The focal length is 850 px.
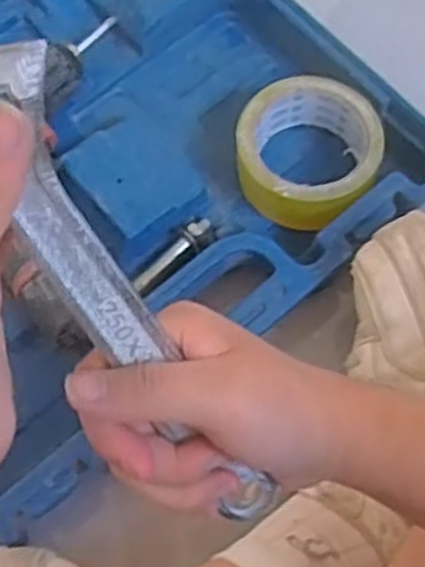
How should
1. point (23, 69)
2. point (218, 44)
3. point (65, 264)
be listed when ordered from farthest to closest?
point (218, 44) > point (65, 264) > point (23, 69)

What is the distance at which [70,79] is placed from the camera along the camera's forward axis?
0.634 metres

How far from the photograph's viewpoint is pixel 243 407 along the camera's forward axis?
0.987ft

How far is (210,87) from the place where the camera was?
661 millimetres

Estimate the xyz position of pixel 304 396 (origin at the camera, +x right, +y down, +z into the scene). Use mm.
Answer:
(34, 42, 316)

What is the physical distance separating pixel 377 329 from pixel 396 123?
0.615ft

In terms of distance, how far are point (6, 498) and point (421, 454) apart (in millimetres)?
286

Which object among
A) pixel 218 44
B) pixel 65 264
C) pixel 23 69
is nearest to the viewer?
pixel 23 69

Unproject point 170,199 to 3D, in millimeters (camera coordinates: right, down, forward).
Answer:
(-29, -59, 595)

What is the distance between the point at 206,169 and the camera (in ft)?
2.091

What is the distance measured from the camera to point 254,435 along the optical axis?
0.990 ft

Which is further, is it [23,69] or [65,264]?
[65,264]

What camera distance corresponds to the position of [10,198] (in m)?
0.256

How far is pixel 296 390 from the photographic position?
0.315 meters

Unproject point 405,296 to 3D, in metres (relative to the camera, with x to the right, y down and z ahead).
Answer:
(0.112, 0.007, 0.486)

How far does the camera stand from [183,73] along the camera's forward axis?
2.183ft

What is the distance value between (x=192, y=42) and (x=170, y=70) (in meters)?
0.031

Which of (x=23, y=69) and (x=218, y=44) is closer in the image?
(x=23, y=69)

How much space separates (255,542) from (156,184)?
0.260 m

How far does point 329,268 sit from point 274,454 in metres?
0.254

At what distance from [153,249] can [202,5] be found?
216 mm

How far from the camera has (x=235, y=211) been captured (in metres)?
0.614
